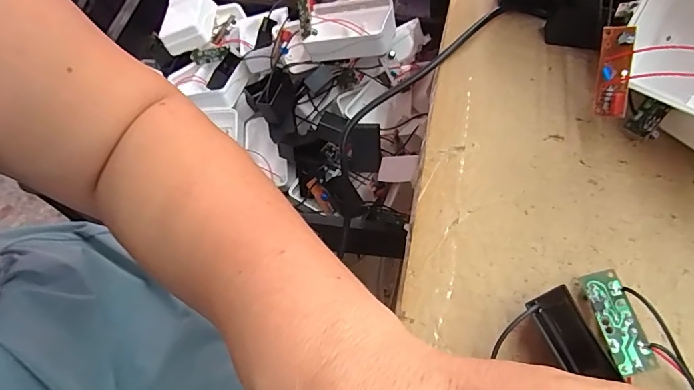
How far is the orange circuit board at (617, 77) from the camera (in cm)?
22.8
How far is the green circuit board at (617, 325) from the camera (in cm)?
18.9
